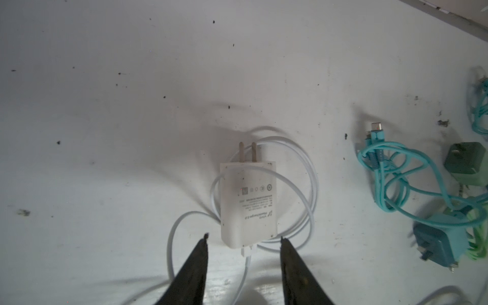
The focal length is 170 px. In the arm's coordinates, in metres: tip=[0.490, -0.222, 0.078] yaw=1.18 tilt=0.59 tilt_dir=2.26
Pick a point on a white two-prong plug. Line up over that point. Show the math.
White two-prong plug: pixel (248, 203)
Spot straight below the gripper: (227, 224)
Gap right in the image ≈ 0.016 m
Gap up in the image ≈ 0.013 m
Image right, in the arm's axes = (cos(yaw), sin(yaw)) = (cos(1.18), sin(1.18)) = (0.381, 0.925)
Image up, in the arm's axes = (-sin(yaw), cos(yaw)) = (-0.925, 0.381)
Move = gap right * image right + gap up * image up = 0.016 * (0.381, 0.925) + 0.013 * (-0.925, 0.381) = (-0.006, 0.020) m
Goal = tip + move = (0.490, -0.222) + (-0.006, 0.020) = (0.484, -0.202) m
Distance to move = sqrt((-0.006)^2 + 0.020^2) = 0.021 m
Lined up already (within 0.02 m)? 0.021 >= 0.02, so no
